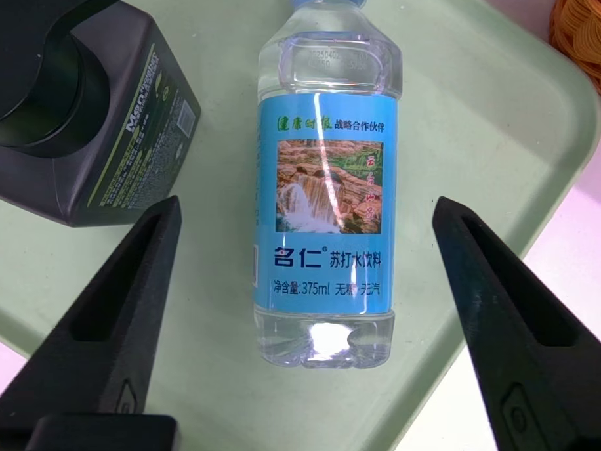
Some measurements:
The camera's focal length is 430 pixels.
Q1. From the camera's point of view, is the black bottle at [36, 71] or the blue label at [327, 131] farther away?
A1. blue label

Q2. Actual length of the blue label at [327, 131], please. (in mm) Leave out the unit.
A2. 82

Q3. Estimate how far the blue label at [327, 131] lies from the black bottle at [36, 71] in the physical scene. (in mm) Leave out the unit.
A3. 102

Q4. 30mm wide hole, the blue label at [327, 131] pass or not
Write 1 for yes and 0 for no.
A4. 0

